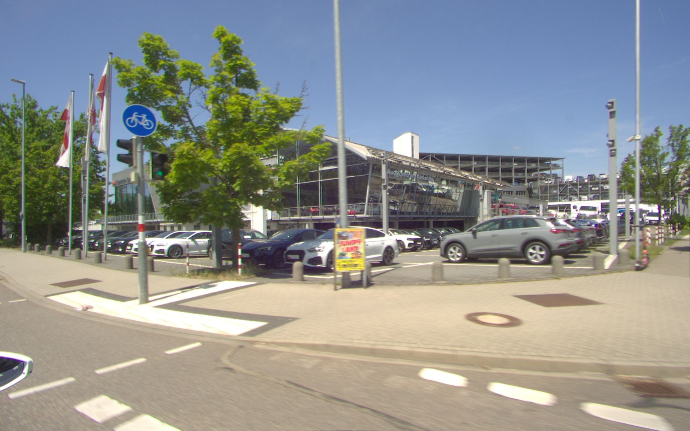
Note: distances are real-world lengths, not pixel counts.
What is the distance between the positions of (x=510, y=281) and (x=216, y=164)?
25.2 ft

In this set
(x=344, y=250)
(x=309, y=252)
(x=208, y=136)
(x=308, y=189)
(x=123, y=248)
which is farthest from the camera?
(x=308, y=189)

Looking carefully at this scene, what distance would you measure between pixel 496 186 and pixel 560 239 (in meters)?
45.0

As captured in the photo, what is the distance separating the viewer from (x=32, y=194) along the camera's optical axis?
2425cm

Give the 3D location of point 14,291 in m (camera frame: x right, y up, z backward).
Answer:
(-8.19, -1.65, -8.73)

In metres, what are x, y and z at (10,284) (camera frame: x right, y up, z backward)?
(-9.31, -1.68, -9.82)

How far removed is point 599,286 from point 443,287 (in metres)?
3.34

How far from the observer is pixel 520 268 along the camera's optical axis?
10.8 metres

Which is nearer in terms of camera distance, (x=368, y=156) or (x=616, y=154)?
(x=616, y=154)

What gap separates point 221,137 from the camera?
8.57 metres

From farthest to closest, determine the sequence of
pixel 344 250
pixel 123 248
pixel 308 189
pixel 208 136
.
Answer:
1. pixel 308 189
2. pixel 123 248
3. pixel 208 136
4. pixel 344 250

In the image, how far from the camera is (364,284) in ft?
24.5

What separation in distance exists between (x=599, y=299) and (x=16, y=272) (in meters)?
16.8

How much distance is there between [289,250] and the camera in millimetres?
10812

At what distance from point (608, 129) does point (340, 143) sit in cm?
1250

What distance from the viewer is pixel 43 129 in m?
29.9

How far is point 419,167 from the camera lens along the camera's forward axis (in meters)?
33.8

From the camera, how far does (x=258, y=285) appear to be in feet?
26.3

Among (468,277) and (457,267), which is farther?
(457,267)

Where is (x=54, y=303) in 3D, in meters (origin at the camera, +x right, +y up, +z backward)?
(-5.91, -1.59, -7.17)

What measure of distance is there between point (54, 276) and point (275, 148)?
801cm

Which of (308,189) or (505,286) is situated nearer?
(505,286)

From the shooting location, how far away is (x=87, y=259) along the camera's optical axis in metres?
15.3
